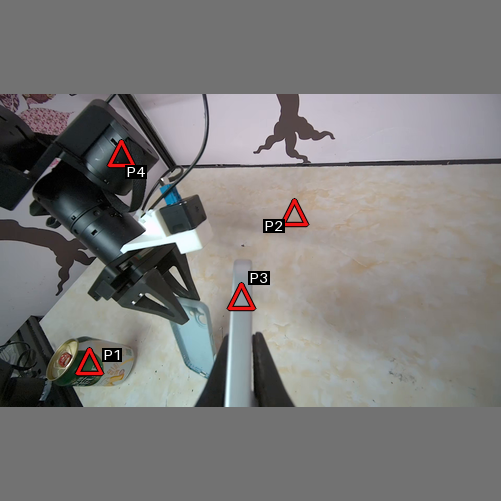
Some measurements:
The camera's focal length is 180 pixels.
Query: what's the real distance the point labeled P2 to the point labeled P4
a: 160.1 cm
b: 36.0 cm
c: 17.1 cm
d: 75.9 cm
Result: b
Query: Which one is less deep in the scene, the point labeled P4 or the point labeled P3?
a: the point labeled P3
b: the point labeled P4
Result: a
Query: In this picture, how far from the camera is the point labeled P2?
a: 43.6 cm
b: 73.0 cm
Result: a
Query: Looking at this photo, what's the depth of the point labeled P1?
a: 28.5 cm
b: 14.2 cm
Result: a
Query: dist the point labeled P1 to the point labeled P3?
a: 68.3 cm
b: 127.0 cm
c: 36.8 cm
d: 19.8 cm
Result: c
